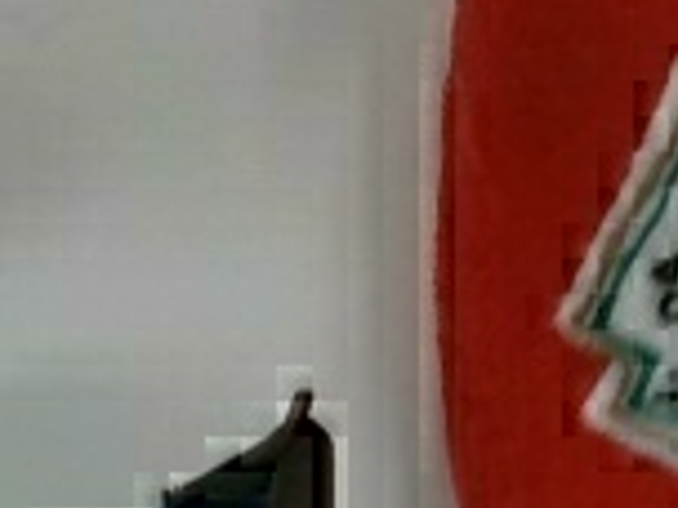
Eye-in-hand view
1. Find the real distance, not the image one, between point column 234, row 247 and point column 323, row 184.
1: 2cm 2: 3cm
1
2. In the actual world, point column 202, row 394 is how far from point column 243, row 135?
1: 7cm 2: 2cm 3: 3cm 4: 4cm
4
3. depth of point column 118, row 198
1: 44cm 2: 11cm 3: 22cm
3
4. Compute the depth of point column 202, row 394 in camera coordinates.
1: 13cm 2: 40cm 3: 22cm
3
